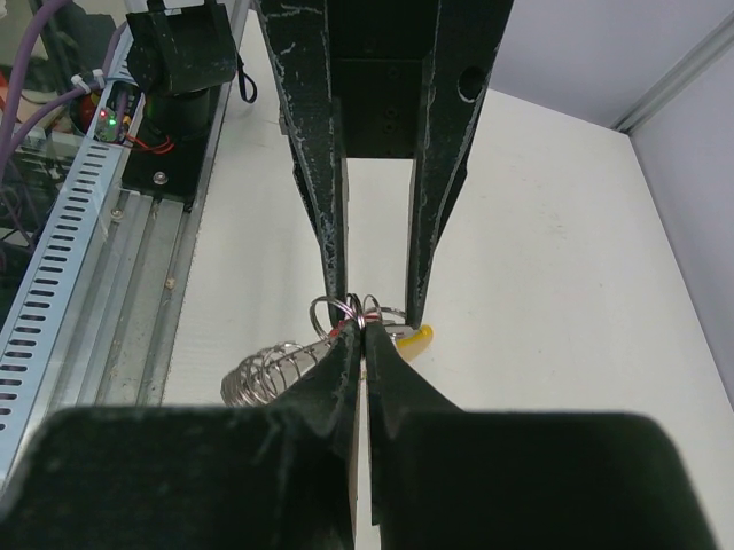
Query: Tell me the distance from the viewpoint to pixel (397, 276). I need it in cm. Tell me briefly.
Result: Pixel (397, 276) is at a depth of 50.4 cm.
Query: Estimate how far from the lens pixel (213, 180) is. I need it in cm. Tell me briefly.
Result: The distance between the lens and pixel (213, 180) is 47.7 cm.
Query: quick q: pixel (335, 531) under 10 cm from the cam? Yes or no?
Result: yes
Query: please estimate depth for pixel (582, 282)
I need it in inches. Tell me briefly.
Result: Measured from the camera, pixel (582, 282) is 23.8 in away.
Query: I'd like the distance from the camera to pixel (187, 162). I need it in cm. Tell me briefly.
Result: From where the picture was taken, pixel (187, 162) is about 46.9 cm away.
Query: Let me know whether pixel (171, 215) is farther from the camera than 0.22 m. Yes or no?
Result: yes
